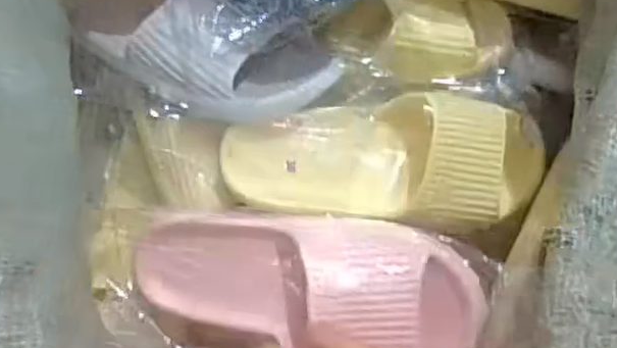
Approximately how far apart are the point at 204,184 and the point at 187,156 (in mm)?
28

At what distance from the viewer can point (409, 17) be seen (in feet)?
1.60

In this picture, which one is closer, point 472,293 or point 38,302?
point 38,302

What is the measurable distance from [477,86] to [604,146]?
0.17 m

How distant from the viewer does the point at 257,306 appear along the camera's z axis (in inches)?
19.06

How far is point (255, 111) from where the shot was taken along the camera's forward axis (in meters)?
0.50

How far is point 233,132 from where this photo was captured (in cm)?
50.0

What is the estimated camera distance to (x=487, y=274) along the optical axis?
459 mm

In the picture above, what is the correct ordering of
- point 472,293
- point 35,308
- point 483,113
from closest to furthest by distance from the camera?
point 35,308 → point 472,293 → point 483,113

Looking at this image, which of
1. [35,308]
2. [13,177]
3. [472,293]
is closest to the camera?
[35,308]

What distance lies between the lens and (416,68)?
19.09 inches

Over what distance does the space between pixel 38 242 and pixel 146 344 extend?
104 mm

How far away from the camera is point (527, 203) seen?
0.50 metres

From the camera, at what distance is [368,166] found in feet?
1.63

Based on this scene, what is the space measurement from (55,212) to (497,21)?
0.37m

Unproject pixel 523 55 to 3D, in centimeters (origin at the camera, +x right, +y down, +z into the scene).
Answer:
(17.6, -9.7, 52.8)

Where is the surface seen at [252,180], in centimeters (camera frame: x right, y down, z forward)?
(-4.2, 0.5, 49.8)

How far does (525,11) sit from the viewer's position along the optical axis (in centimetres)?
55.1

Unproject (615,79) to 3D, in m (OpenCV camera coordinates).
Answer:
(0.178, -0.055, 0.373)

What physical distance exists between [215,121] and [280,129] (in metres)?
0.05

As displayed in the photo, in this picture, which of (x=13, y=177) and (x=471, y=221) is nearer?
(x=13, y=177)

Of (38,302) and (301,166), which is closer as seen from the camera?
(38,302)
